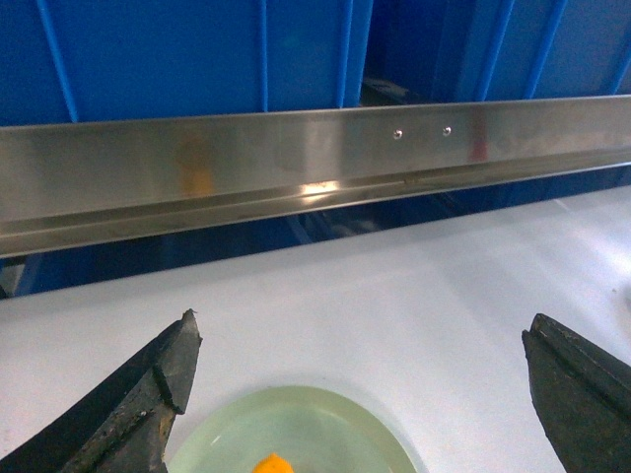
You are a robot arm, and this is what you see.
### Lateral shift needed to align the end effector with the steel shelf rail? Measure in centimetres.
16.8 left

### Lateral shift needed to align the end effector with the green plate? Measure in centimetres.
0.4 left

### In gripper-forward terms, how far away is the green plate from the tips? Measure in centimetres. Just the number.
11.3

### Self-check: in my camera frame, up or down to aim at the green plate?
down

